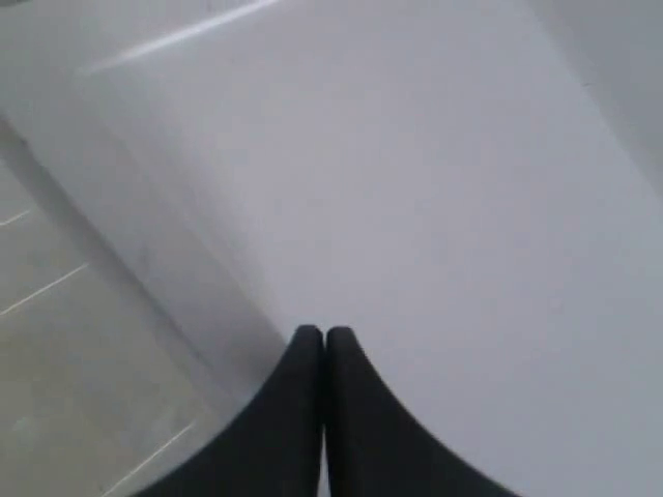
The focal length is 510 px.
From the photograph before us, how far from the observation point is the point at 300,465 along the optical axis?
0.067 meters

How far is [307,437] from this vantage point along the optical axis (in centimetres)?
7.6

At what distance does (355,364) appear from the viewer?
0.321 ft

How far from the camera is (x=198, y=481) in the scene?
61 millimetres

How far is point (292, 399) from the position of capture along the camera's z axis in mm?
84

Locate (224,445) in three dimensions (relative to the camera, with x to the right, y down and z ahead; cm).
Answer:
(-1.5, 3.0, 7.1)

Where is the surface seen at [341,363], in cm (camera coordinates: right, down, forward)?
(0.2, 2.6, 9.7)

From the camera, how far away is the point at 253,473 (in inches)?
2.48

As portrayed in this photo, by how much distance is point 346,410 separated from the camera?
0.269ft

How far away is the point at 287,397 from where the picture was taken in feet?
0.278

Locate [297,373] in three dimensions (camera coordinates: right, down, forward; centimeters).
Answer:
(-0.6, 2.6, 9.3)

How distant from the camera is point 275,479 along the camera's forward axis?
6.2 centimetres
